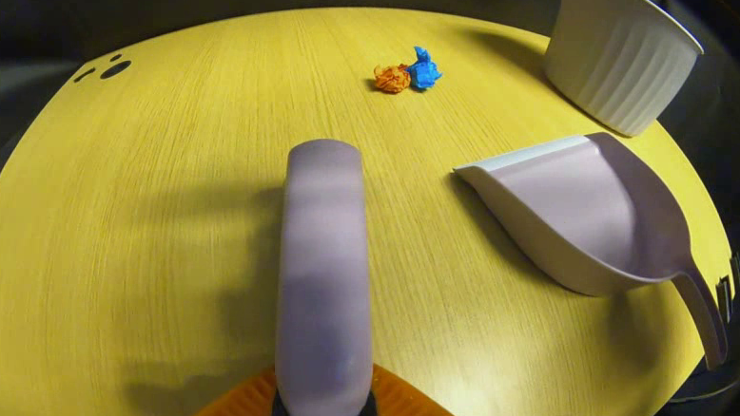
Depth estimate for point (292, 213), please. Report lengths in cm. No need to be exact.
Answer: The depth is 13 cm.
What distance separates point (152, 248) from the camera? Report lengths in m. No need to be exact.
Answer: Roughly 0.16 m.
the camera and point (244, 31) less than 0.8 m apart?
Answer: Yes.
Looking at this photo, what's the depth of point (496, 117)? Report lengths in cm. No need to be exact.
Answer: 28 cm from the camera.
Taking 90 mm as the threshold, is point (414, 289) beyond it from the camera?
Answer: Yes.
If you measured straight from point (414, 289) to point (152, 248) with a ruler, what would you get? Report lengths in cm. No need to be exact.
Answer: Just about 17 cm.
